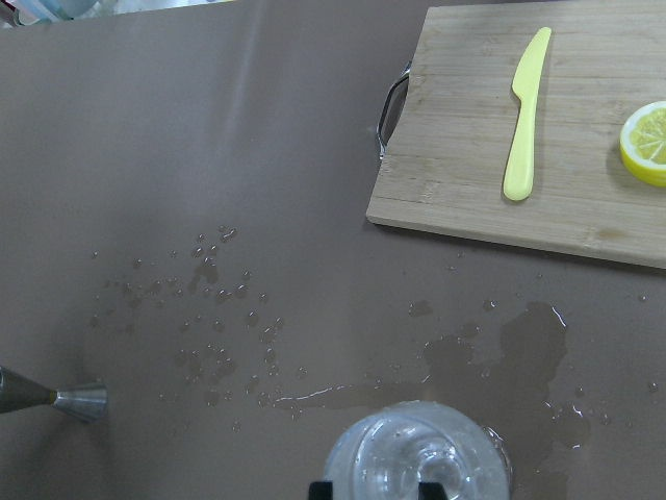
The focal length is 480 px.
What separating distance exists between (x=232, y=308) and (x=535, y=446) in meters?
0.291

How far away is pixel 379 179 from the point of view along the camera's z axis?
44.7 centimetres

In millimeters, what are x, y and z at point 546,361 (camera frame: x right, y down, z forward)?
(158, 85, 359)

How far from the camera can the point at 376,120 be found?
0.493 meters

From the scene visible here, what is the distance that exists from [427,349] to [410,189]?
141 mm

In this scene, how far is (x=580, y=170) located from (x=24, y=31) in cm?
92.4

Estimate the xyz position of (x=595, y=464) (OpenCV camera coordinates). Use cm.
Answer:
(17.8, 14.7, 32.6)

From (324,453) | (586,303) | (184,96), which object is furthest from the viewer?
(184,96)

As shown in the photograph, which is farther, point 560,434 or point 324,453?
point 324,453

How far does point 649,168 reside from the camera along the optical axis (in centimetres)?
34.4

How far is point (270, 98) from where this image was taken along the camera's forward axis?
1.835ft

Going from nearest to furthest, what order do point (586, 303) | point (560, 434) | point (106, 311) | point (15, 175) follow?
point (560, 434) → point (586, 303) → point (106, 311) → point (15, 175)

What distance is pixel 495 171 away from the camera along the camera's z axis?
0.407m

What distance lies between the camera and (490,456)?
215mm

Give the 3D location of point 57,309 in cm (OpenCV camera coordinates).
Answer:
(-32.7, 7.3, 56.8)

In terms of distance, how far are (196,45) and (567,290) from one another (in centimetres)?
54.8

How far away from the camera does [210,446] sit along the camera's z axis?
0.435 m

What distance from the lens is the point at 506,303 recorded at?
38.4cm

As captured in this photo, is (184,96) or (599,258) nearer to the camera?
(599,258)

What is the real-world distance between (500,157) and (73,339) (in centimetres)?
49.0

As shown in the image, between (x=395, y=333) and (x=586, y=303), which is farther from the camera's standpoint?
(x=395, y=333)

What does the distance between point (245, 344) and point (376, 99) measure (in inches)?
11.08

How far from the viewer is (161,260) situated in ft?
1.755
